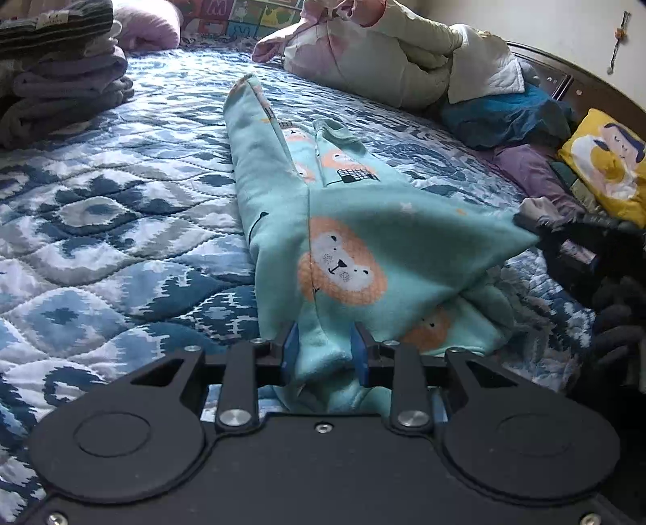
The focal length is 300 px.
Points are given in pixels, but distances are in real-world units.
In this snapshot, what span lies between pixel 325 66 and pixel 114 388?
3.301ft

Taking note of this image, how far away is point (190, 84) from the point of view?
0.50 metres

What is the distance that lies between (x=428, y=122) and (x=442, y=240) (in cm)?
83.9

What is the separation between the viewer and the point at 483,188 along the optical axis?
52.7cm

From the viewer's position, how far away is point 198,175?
0.814 ft

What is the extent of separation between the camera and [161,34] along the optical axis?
776mm

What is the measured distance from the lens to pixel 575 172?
0.63 metres

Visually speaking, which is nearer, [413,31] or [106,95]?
[106,95]

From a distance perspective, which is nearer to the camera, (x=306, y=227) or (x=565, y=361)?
(x=306, y=227)

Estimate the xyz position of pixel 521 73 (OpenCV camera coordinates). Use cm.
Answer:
(66.6, -63.0, 70.5)

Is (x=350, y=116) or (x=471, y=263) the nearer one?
(x=471, y=263)

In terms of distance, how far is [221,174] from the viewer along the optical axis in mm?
260

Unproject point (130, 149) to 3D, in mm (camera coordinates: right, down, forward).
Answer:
(-201, -115, 250)

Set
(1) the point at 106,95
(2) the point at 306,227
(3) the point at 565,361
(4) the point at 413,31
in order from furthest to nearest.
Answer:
1. (4) the point at 413,31
2. (1) the point at 106,95
3. (3) the point at 565,361
4. (2) the point at 306,227

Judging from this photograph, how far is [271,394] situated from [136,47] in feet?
4.15

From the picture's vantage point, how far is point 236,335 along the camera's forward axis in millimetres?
151

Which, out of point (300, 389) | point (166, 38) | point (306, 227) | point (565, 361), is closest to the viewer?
point (300, 389)

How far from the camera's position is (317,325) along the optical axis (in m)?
0.15

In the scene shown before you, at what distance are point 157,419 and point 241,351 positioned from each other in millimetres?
39

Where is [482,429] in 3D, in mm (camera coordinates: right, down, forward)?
(35, 37, 52)

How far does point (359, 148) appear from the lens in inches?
14.72

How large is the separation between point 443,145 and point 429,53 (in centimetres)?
41.6

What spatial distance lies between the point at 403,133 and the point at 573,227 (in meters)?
0.50
